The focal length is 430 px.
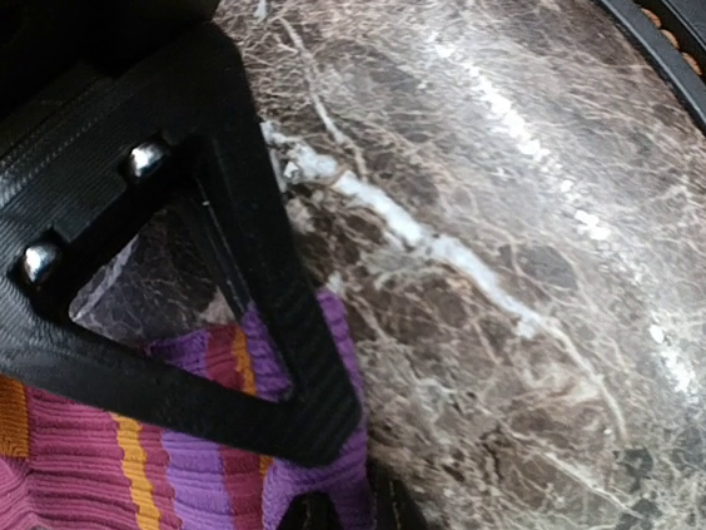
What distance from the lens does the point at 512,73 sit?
0.299ft

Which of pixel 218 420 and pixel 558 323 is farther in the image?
pixel 558 323

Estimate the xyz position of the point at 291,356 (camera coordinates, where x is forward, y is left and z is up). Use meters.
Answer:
(0.075, 0.011, -0.016)

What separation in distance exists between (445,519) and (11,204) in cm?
11.1

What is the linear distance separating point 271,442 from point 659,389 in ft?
0.290

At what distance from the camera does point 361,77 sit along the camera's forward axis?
100 mm

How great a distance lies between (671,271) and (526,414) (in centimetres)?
4.8

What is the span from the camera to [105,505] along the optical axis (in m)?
0.103

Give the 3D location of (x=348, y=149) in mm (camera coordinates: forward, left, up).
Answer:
(101, 1, 28)

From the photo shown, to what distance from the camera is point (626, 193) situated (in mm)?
85

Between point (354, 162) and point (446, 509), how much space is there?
89mm

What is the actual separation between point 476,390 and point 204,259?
6.8 cm

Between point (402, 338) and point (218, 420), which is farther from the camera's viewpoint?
point (402, 338)

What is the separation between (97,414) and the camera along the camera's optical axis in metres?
0.106

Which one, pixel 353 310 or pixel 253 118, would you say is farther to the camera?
pixel 353 310

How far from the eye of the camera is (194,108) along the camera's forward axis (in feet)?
0.193

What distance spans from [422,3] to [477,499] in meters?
0.126

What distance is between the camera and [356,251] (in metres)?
0.100

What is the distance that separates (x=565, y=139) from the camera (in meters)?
0.088

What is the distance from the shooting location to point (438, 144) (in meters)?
0.096

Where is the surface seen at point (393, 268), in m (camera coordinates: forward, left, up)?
(0.098, -0.009, -0.001)
